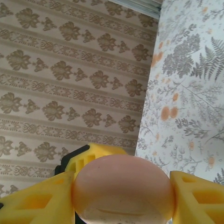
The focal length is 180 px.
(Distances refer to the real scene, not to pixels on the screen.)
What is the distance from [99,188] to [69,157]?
0.341 ft

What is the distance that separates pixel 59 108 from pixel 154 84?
0.333m

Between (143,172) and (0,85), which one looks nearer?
(143,172)

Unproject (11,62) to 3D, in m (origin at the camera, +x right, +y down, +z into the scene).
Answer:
(-0.323, -0.160, 0.596)

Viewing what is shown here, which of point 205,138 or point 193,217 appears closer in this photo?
point 193,217

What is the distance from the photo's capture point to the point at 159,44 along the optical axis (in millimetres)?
592

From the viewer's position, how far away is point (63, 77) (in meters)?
0.638

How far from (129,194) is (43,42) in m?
0.653

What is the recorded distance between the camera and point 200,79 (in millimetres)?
376

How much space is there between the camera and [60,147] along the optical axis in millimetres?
638

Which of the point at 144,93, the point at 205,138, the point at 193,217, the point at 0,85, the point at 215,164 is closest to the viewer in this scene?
the point at 193,217

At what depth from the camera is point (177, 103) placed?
439mm

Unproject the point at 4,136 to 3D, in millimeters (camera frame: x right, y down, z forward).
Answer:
(-344, 78, 594)

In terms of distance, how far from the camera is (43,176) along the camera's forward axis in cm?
62.5

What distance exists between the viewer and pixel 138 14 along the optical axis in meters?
0.706

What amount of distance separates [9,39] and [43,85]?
0.175m

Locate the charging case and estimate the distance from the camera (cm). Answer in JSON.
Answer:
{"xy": [123, 189], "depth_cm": 7.3}

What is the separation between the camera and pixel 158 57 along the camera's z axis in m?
0.582
